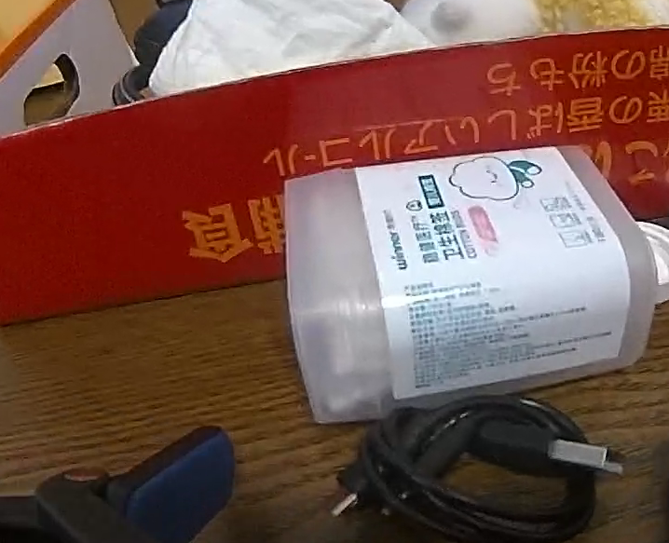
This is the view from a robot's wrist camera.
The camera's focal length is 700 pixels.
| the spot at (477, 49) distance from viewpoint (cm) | 17.1 |
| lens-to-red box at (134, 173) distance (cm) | 19.2 |
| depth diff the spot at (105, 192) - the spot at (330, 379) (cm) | 4.5 |
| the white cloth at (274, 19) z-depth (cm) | 19.5 |
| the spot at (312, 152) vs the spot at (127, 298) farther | spot at (127, 298) |
